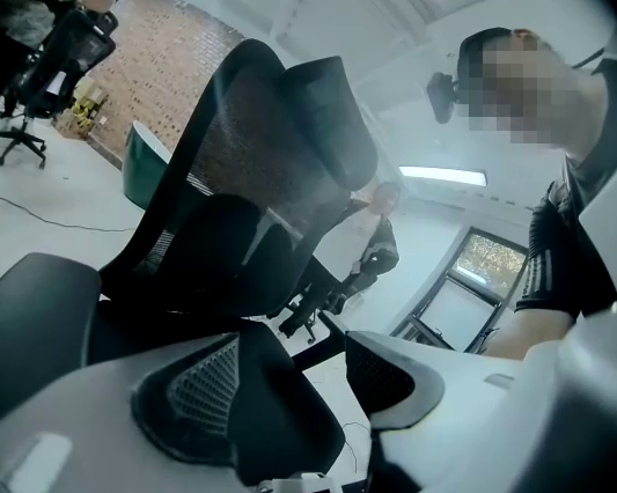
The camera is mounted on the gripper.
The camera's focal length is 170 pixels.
Find the depth of the surface at x=431, y=245. Answer: Approx. 2.40 m
Who is nearer to the camera, the surface at x=411, y=222 or the surface at x=428, y=310? Answer: The surface at x=428, y=310
Seen from the camera, which is farther off, the surface at x=365, y=358 or the surface at x=391, y=299? Answer: The surface at x=391, y=299
